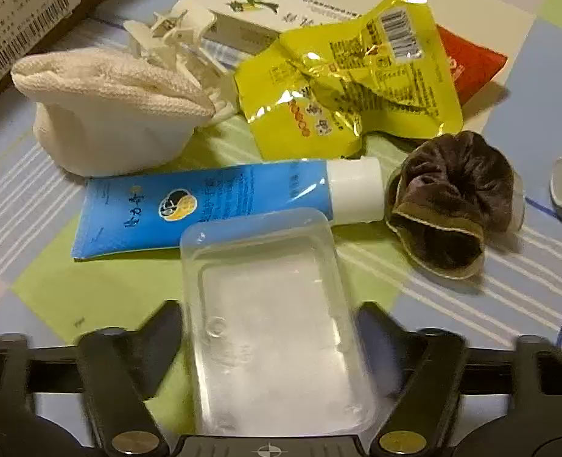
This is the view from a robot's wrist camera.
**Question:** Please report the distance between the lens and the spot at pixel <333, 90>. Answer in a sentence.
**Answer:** The spot at pixel <333, 90> sits 0.208 metres from the camera.

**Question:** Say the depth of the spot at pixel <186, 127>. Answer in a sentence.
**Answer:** In this image, the depth of the spot at pixel <186, 127> is roughly 0.183 metres.

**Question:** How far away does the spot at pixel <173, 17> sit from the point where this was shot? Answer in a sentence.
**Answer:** The spot at pixel <173, 17> has a depth from the camera of 0.224 metres.

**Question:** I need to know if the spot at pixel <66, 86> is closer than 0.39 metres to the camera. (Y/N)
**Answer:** Y

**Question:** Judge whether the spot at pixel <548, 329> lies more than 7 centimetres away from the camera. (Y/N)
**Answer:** Y

